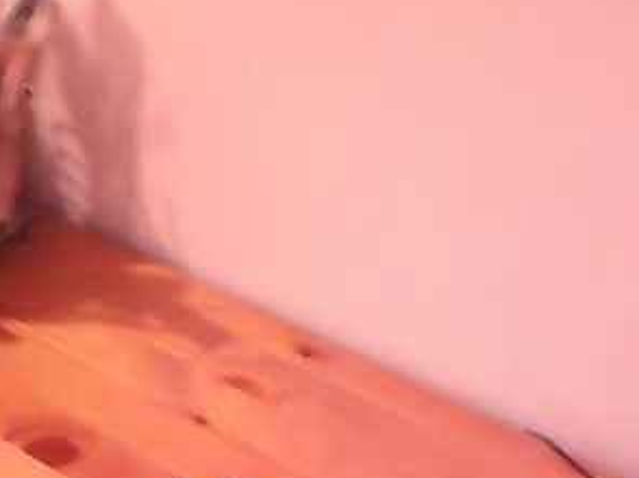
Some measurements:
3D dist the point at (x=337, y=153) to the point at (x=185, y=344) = 19 centimetres
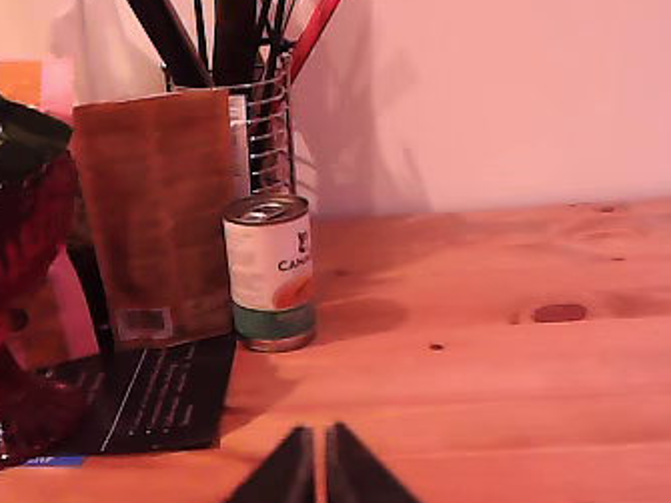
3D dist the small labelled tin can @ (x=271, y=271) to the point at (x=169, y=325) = 8 centimetres
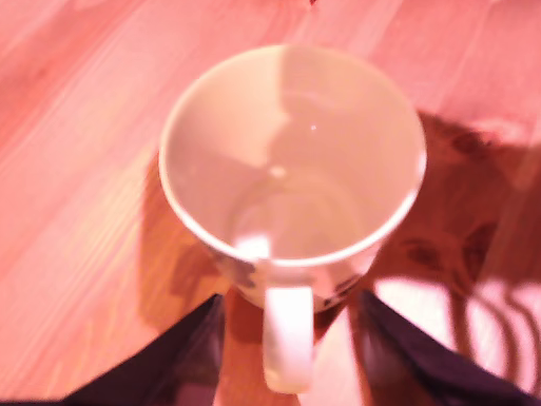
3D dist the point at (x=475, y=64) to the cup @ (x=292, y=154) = 13 centimetres
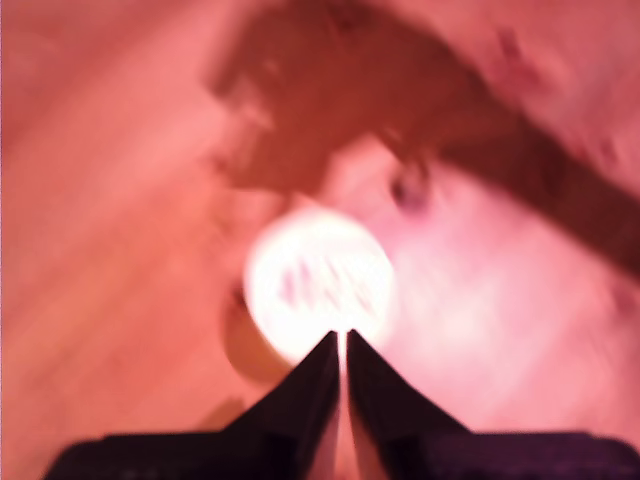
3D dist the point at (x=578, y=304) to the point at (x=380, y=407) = 27 centimetres
